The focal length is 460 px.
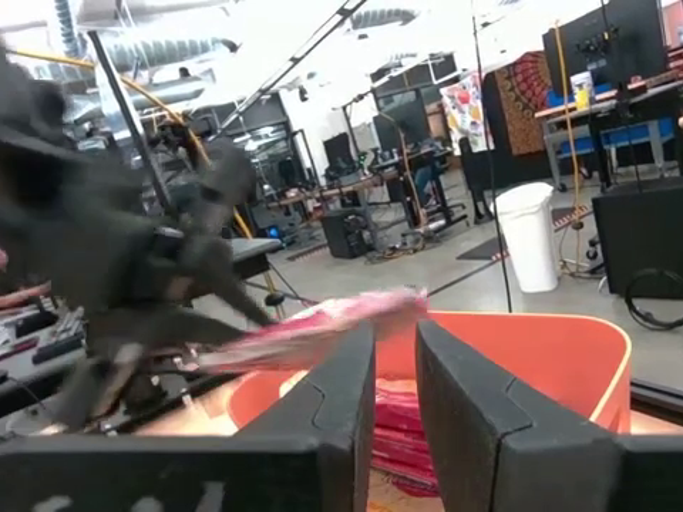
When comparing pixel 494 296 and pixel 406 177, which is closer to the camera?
pixel 494 296

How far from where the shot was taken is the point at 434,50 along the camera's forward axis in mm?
4951

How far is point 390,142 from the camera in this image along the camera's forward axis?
4.511 metres

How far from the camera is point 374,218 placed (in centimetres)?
472.8

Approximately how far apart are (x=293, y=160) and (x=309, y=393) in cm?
544.8

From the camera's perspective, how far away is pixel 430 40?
493.9cm

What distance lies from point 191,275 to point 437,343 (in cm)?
19.5

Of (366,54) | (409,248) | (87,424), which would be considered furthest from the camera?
(366,54)

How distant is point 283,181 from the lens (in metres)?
5.470

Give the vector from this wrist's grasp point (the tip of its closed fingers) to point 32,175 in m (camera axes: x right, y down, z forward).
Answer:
(-0.159, -0.057, 0.111)

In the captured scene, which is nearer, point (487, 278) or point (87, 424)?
point (87, 424)

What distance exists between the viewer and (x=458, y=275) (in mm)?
3229

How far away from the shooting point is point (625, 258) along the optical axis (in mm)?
2154

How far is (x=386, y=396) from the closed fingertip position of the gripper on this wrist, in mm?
244

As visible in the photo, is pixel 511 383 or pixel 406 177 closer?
pixel 511 383

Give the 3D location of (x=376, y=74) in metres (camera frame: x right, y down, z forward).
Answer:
(0.392, -2.008, 5.103)

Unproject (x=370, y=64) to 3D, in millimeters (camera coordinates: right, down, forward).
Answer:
(332, -2143, 5163)

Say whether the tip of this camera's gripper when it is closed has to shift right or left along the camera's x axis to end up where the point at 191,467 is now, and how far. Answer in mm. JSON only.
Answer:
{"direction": "left", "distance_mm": 25}

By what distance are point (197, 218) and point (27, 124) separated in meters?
0.092

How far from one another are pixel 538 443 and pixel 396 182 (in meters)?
4.497

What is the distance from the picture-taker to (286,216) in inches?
218.69

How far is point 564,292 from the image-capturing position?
2549mm

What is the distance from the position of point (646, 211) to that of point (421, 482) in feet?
7.208

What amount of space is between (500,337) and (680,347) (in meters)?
1.827

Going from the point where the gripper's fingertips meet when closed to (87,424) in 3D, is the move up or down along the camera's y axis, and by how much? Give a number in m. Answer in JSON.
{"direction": "down", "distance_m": 0.070}

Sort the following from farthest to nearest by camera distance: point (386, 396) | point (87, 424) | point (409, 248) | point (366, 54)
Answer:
1. point (366, 54)
2. point (409, 248)
3. point (386, 396)
4. point (87, 424)

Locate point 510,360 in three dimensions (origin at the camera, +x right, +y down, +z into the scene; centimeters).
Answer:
(13.5, 8.3, 36.3)
